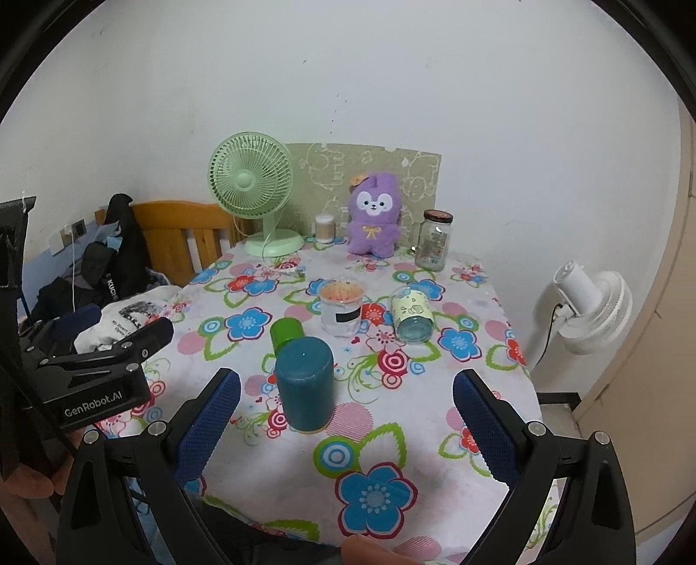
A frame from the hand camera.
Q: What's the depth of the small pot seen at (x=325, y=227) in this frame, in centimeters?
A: 74.8
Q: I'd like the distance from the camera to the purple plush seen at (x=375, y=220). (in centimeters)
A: 65.5
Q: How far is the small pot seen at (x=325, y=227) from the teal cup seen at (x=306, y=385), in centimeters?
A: 58.6
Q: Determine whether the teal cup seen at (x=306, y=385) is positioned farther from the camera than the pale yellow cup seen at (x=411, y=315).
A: No.
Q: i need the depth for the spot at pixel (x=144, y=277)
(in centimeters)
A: 89.5
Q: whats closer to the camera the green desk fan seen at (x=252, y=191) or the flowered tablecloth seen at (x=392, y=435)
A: flowered tablecloth
